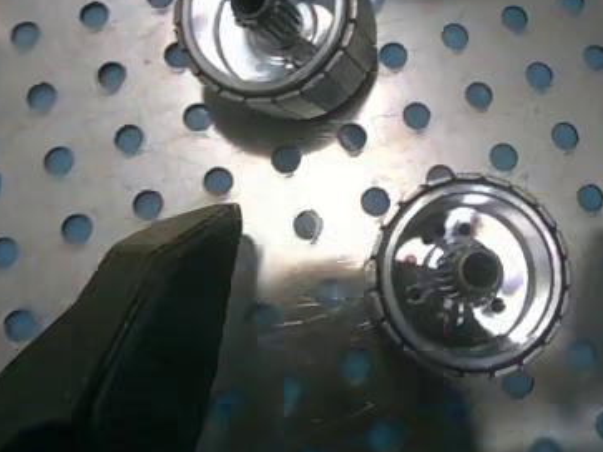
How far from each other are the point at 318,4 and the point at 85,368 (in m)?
0.08

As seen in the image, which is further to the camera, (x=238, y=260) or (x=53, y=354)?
(x=238, y=260)

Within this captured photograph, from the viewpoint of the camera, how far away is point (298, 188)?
137mm

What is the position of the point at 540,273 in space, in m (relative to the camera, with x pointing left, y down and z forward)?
(-0.041, 0.008, 0.109)

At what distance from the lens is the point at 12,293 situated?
140 mm

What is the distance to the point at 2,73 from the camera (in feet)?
0.48

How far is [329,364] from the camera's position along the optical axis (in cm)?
13.2

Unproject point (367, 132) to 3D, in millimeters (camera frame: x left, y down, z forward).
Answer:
(-14, -20, 136)

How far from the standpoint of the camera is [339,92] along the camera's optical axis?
0.13 m

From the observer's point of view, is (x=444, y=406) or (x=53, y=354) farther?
(x=444, y=406)

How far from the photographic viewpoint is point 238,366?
13.4 centimetres

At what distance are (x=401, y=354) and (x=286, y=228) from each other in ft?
0.11

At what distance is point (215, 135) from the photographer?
0.457 ft

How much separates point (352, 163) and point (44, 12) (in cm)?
7.5

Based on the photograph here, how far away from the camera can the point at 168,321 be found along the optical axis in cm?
7.7

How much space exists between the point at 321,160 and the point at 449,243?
37 millimetres

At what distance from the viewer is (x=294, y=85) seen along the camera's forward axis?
0.12 meters

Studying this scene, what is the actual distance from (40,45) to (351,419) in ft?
0.34

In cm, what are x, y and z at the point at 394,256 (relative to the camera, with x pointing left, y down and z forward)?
(-1.7, 0.5, 11.4)

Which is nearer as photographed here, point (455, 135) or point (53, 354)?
point (53, 354)

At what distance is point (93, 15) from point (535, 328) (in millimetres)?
112
